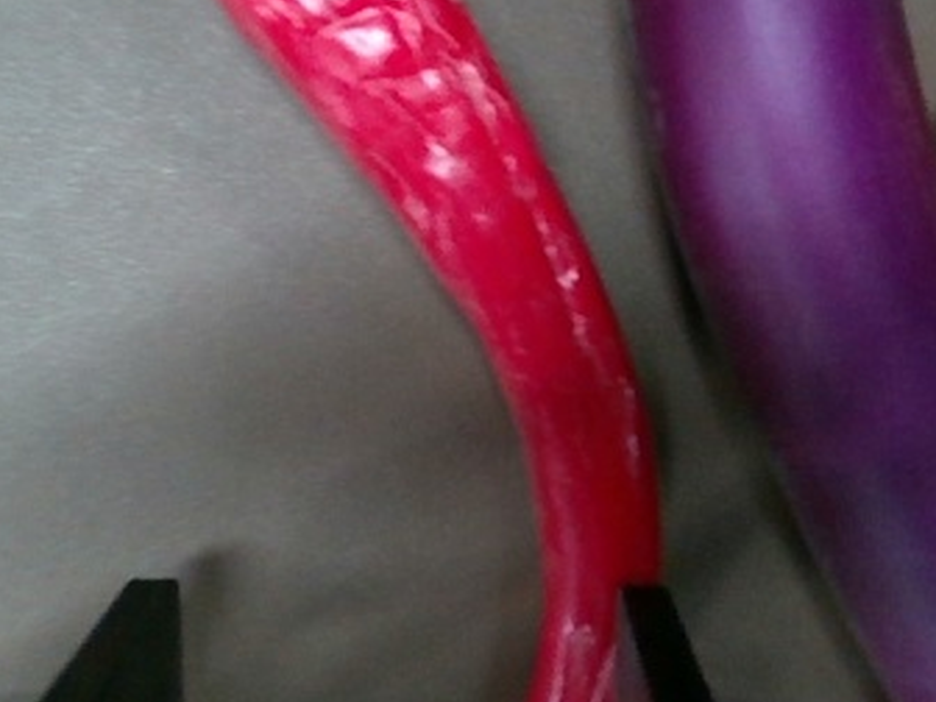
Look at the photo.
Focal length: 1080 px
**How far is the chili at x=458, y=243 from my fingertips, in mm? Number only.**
60

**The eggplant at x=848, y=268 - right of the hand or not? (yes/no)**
Yes.

